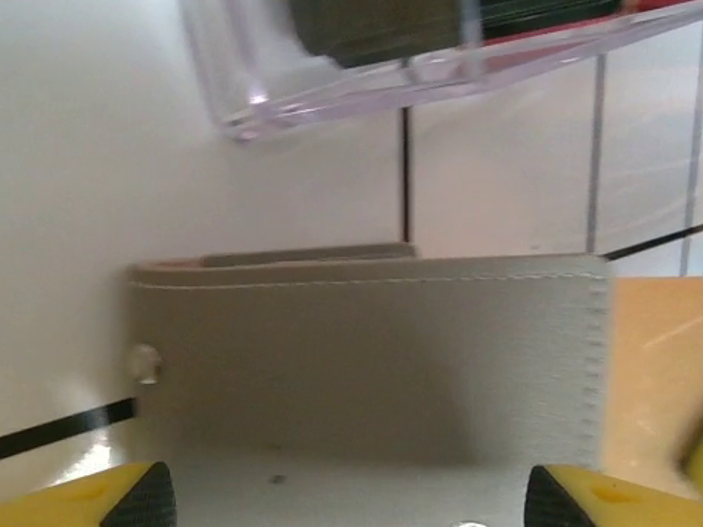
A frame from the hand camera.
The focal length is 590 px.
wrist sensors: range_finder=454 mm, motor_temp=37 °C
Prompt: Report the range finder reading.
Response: 454 mm

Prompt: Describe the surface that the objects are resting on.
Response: They are on a shiny, off-white surface marked with dark lines.

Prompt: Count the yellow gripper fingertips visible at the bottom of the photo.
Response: There are two yellow gripper fingertips.

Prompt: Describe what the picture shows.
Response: A grey-beige wallet-like item with stitched edges sits between two yellow and black gripper fingertips, with a clear plastic container holding dark items behind it and an orange-tan object to the right.

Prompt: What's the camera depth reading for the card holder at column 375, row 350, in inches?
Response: approximately 4 inches

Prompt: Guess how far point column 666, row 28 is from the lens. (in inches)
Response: approximately 9 inches

